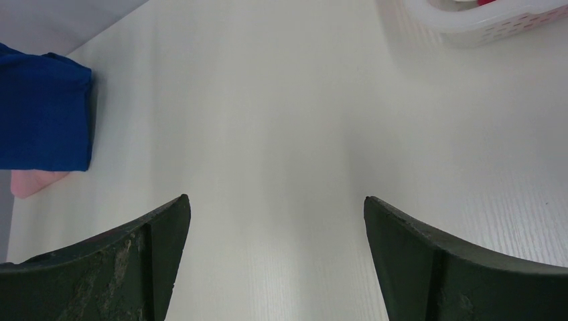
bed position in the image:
not in view
